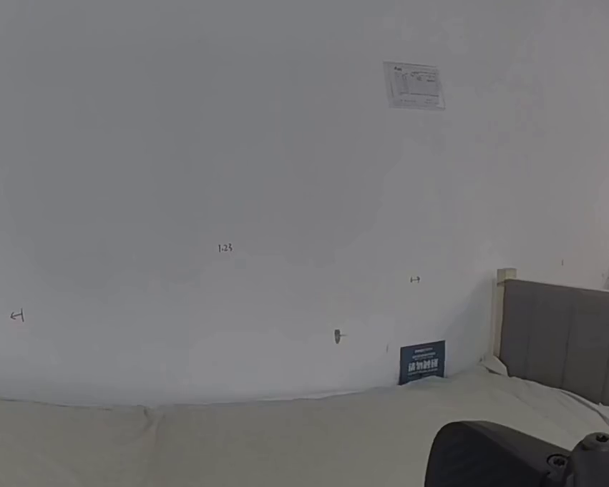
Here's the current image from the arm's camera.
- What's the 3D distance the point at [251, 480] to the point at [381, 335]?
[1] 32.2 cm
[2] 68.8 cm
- 2
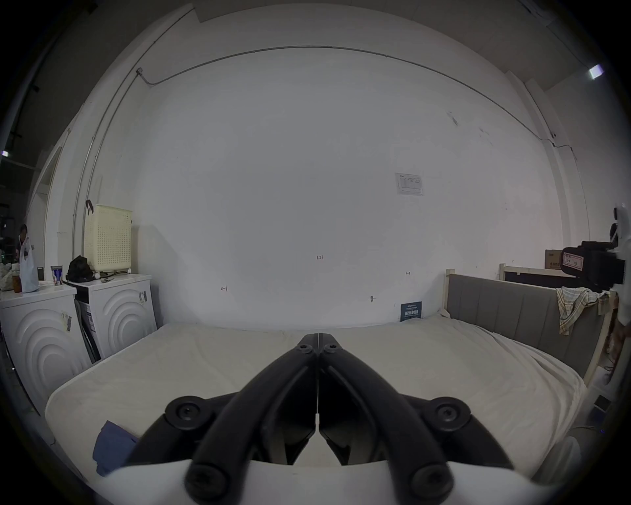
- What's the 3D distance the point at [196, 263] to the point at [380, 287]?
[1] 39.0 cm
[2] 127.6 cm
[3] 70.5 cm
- 2
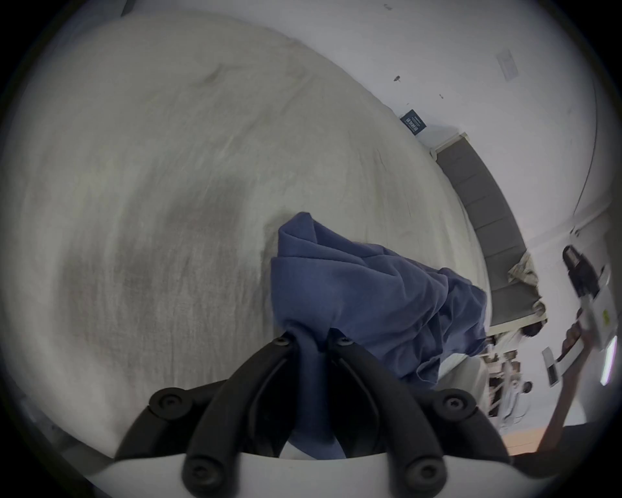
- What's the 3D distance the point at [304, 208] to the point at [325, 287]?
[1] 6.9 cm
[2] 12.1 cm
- 1
